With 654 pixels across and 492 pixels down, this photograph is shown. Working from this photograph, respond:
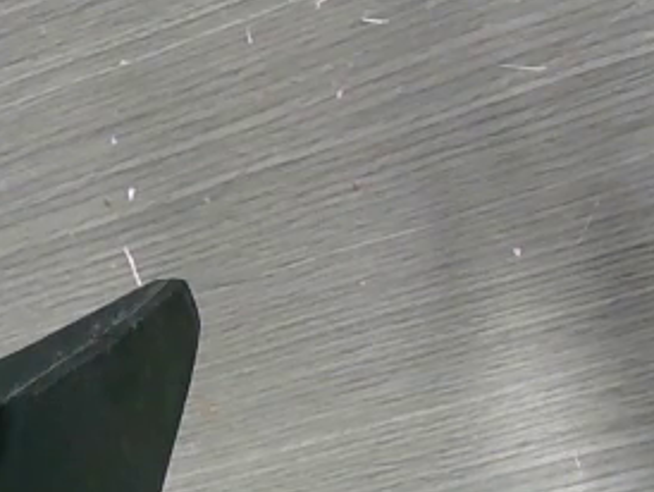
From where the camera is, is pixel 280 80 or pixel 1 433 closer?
pixel 1 433

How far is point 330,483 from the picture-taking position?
0.958 ft

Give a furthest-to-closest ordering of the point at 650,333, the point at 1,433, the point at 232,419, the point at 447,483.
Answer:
the point at 232,419 > the point at 447,483 > the point at 650,333 > the point at 1,433

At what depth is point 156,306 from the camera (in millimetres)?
139

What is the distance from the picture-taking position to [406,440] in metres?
0.283

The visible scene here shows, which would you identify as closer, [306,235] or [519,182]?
[519,182]

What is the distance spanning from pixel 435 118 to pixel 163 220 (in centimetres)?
9.3

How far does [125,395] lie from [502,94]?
0.171 metres

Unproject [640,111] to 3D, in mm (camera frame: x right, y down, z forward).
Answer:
(88, -38, 254)

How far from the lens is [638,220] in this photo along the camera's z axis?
0.256 metres

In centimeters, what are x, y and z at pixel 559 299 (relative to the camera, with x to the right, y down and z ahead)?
(6.7, 1.6, 26.5)

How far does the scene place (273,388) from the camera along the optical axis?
11.68 inches

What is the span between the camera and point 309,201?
0.950ft

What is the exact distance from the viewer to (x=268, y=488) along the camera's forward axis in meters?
0.299

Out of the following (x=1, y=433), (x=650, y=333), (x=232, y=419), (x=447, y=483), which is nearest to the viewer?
(x=1, y=433)

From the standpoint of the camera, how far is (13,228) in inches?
12.83

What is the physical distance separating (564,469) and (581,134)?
0.316 feet

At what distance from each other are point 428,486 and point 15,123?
17.7cm

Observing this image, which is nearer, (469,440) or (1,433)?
(1,433)

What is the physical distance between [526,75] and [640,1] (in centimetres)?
3.9

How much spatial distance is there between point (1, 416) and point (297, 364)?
19.9 centimetres

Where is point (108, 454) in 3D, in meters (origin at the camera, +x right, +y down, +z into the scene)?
(-0.026, 0.026, 0.122)

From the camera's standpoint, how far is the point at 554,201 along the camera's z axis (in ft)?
0.866
